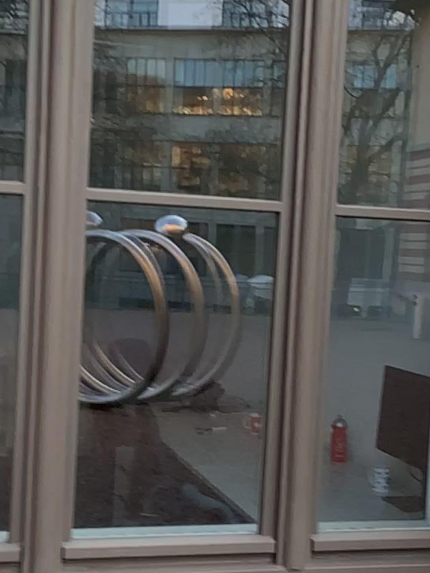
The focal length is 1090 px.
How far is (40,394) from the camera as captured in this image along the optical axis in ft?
7.47

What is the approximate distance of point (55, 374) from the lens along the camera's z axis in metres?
2.27

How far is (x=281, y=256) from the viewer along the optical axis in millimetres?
2389

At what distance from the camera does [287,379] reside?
2.41m

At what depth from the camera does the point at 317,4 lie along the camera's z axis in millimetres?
2433

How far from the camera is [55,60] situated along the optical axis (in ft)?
7.36

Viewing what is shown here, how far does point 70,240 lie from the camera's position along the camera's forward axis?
2.27 meters

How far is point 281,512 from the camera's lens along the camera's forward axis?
2.47m
